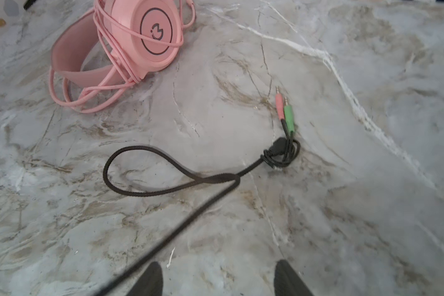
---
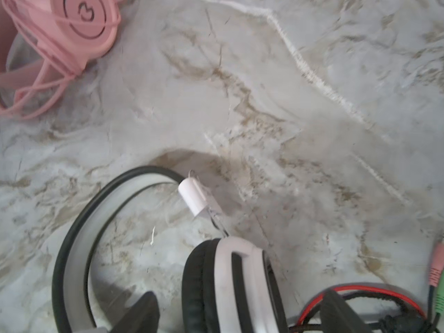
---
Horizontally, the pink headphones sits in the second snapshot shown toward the left.
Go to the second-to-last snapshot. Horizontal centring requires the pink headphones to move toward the right.
